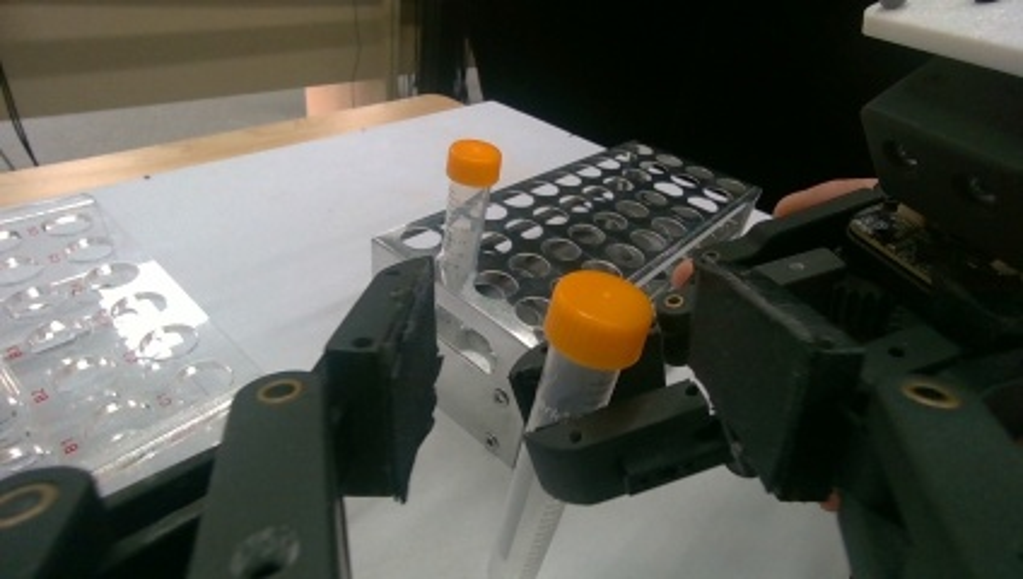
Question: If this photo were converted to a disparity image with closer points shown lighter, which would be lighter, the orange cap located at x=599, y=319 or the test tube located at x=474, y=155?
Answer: the orange cap

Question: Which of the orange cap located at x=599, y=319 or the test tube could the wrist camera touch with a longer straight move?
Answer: the test tube

